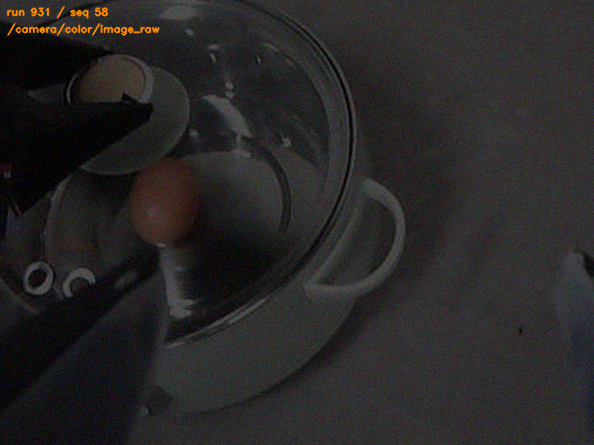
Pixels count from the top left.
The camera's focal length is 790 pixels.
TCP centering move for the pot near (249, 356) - 6 centimetres left and 20 centimetres down
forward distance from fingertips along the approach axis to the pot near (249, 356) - 24 centimetres
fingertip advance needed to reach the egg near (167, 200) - 32 centimetres
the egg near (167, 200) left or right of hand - left
